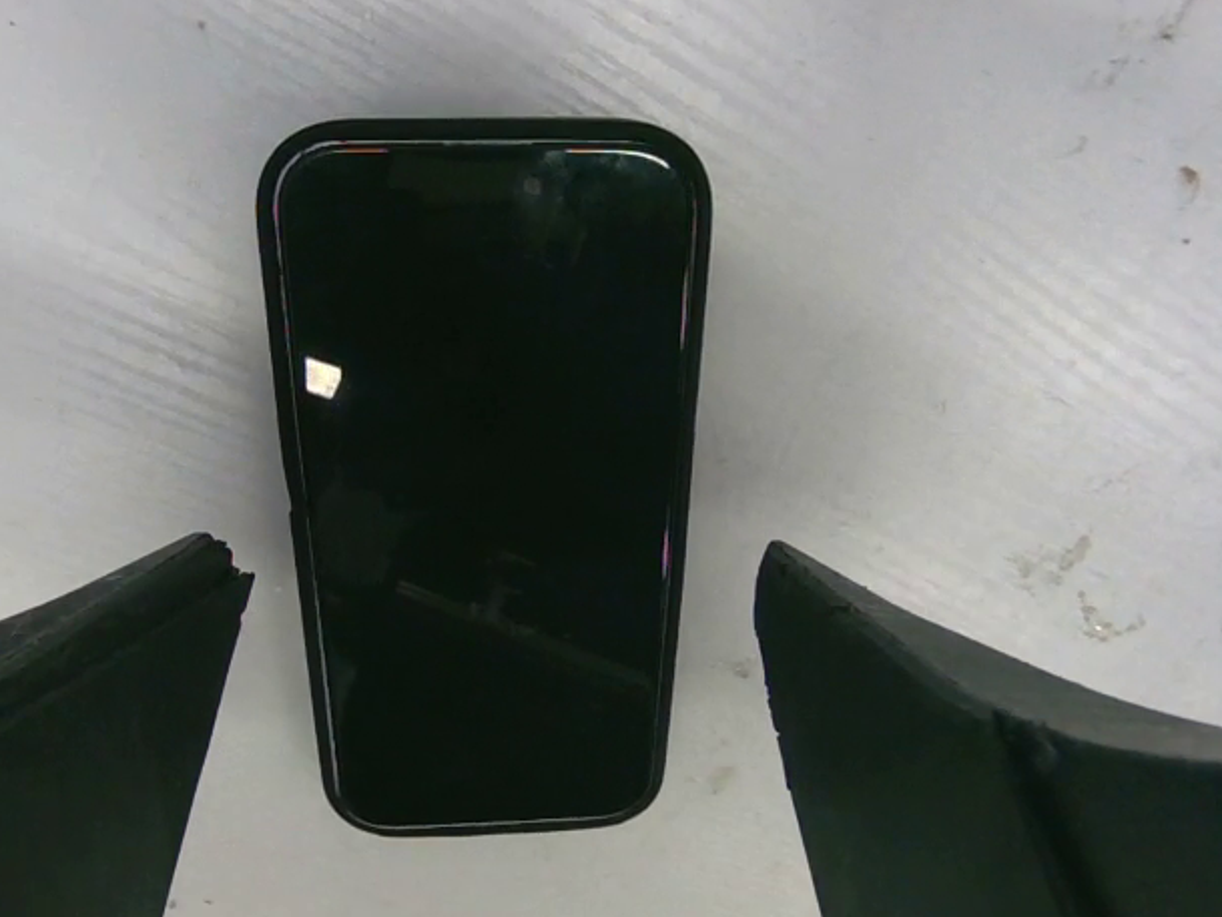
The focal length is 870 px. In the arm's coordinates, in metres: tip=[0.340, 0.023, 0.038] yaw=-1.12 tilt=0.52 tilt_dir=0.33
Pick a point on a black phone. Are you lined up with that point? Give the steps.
Black phone: at (484, 245)
Spot straight below the gripper: (487, 511)
Error right in the image ≈ 0.000 m
Error up in the image ≈ 0.050 m
Image right, in the arm's axes = (cos(yaw), sin(yaw)) = (cos(-1.12), sin(-1.12)) = (0.436, -0.900)
Image up, in the arm's axes = (-sin(yaw), cos(yaw)) = (0.900, 0.436)
Move = error right × image right + error up × image up = 0.000 × (0.436, -0.900) + 0.050 × (0.900, 0.436) = (0.045, 0.022) m
New position = tip + move = (0.340, 0.023) + (0.045, 0.022) = (0.385, 0.045) m
Distance to move = √(0.045² + 0.022²) = 0.050 m
Lined up (within 0.02 m)? 0.050 ≥ 0.02, so no
